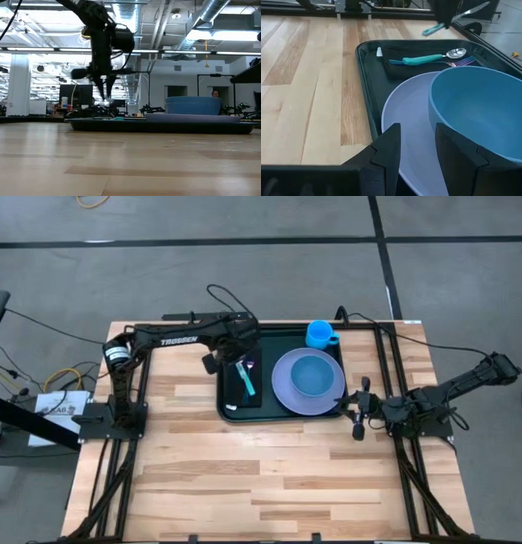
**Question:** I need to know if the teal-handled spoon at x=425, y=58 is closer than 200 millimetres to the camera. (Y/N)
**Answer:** N.

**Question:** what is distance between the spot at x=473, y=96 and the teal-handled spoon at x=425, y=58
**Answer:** Approximately 170 millimetres.

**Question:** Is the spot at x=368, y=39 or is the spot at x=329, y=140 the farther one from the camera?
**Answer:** The spot at x=368, y=39.

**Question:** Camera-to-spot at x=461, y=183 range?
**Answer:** Approximately 69 millimetres.

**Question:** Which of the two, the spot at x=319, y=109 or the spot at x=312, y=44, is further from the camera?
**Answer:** The spot at x=312, y=44.

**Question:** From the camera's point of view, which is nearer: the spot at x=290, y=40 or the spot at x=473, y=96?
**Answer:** The spot at x=473, y=96.

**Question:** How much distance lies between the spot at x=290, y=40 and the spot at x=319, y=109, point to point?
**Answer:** Approximately 295 millimetres.

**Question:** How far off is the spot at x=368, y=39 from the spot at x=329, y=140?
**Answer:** Approximately 363 millimetres.

